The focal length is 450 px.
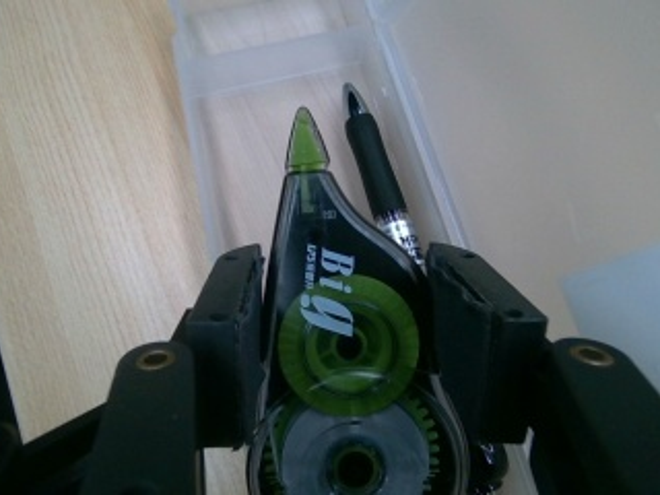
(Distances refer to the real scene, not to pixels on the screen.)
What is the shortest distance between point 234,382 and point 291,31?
0.515 feet

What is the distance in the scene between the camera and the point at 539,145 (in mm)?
170

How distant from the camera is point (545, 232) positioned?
0.524ft

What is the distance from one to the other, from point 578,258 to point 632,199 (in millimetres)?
32

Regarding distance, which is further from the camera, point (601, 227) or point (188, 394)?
point (601, 227)

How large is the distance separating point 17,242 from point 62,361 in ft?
0.15

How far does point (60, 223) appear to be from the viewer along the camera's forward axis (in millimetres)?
155

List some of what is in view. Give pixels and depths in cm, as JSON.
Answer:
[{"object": "black correction tape dispenser", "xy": [335, 300], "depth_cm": 9.1}, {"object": "case", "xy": [539, 155], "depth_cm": 16.9}, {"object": "black pen", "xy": [376, 155], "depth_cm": 15.6}]

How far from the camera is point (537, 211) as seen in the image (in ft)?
0.53

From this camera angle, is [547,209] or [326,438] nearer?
[326,438]

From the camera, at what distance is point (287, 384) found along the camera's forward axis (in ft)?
0.30

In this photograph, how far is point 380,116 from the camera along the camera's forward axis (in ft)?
0.56

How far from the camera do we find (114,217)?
15.6 cm

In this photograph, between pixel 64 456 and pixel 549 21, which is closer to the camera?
pixel 64 456

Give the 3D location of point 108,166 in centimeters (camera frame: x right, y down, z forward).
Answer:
(-8.2, -3.0, 16.2)

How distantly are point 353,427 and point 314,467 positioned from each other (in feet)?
0.04

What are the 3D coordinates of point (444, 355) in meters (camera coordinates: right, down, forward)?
(0.022, 0.021, 0.089)

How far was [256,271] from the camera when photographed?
93 millimetres
